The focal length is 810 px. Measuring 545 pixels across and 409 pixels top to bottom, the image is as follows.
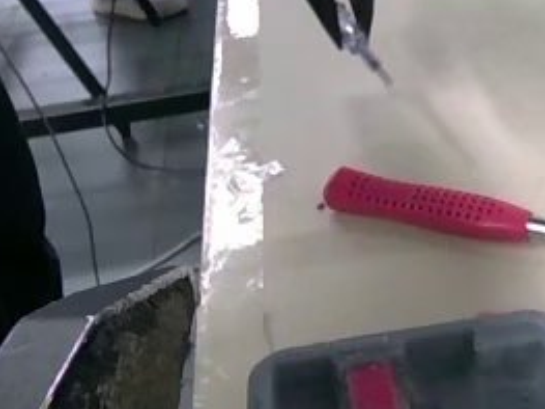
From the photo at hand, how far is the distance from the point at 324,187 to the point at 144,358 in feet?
1.040

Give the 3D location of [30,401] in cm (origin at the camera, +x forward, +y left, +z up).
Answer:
(6.6, 1.9, -1.5)

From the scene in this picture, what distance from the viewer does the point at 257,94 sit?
50.5 centimetres

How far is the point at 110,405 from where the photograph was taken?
0.244 feet

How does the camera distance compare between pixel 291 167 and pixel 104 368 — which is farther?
pixel 291 167

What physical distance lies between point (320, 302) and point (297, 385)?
0.058 meters

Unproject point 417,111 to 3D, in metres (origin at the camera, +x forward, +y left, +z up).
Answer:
(0.454, -0.082, 0.052)

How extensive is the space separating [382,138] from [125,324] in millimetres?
372

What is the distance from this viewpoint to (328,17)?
430 mm

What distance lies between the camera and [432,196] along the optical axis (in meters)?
0.371

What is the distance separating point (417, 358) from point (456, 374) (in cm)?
1.6

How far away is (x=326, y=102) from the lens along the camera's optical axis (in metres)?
0.479

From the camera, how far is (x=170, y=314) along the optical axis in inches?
3.61

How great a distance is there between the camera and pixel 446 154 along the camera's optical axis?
41.7 cm

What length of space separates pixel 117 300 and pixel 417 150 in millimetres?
360

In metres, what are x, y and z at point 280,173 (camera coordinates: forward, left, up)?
(0.435, -0.005, 0.016)

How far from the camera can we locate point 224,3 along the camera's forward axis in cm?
61.1

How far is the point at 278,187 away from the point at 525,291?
14.6cm

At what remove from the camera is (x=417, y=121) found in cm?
44.5
